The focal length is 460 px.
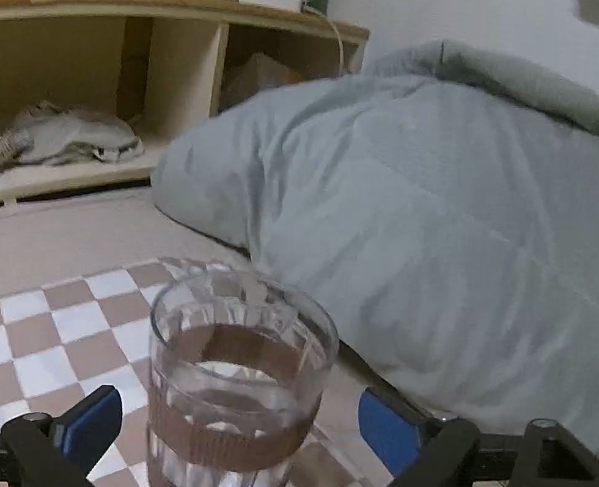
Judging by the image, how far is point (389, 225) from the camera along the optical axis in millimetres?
451

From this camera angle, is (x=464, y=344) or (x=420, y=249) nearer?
(x=464, y=344)

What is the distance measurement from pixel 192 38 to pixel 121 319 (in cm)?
59.0

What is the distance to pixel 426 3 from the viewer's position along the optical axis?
0.793 metres

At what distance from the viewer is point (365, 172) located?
49.1cm

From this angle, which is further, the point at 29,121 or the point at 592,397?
the point at 29,121

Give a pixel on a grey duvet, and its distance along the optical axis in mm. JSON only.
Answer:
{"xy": [486, 239], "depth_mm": 409}

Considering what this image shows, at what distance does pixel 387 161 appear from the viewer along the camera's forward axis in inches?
19.36

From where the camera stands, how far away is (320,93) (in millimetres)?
594

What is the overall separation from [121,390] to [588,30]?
81.6 cm

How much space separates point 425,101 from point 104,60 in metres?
0.627

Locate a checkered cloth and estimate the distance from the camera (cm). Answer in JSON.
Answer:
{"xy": [46, 361], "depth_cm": 28.5}

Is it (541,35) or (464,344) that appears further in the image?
(541,35)

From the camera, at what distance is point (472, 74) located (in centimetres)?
63.9

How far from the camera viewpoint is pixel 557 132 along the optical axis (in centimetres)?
53.7

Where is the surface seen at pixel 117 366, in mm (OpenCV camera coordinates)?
(-129, 87, 300)

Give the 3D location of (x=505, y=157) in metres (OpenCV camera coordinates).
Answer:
(0.235, -0.100, 0.477)

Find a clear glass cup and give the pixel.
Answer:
(239, 391)

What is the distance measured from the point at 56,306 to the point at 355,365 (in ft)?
1.063

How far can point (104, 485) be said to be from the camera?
0.220 metres
